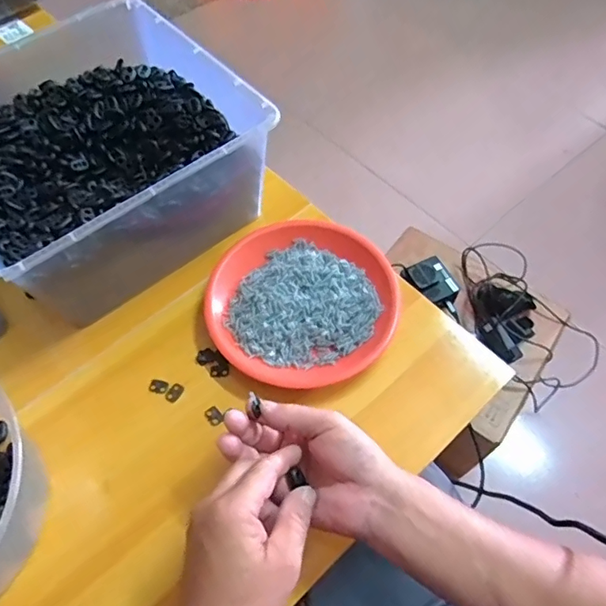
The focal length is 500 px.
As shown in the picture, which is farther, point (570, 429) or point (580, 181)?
point (580, 181)

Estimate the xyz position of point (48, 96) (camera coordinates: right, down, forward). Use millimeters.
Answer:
(-290, -235, 569)

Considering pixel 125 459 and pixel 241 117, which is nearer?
pixel 125 459

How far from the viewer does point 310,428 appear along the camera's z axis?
0.38 m

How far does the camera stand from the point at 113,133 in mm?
564

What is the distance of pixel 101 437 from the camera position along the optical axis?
467 millimetres

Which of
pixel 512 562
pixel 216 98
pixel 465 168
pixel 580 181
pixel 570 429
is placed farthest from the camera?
pixel 465 168

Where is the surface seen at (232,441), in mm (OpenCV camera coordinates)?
(-54, 106, 381)

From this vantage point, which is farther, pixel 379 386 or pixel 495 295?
pixel 495 295

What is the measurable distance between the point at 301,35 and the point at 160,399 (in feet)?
5.79

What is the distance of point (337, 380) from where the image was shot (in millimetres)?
470

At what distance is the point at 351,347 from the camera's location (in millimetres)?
493

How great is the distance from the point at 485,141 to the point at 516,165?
15.9 cm

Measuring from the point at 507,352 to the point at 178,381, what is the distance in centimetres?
49.8

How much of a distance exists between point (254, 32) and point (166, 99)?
147.9cm

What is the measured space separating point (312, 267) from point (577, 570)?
341 millimetres

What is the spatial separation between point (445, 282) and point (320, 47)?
143.0 centimetres

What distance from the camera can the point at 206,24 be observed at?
1802 mm

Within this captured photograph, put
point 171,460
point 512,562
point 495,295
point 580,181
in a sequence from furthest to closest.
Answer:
1. point 580,181
2. point 495,295
3. point 171,460
4. point 512,562

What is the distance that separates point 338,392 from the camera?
470mm

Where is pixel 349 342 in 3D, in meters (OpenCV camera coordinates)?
(0.046, 0.039, 0.497)

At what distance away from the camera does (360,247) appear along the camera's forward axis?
0.54 m

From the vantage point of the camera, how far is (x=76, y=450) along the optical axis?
1.510 ft
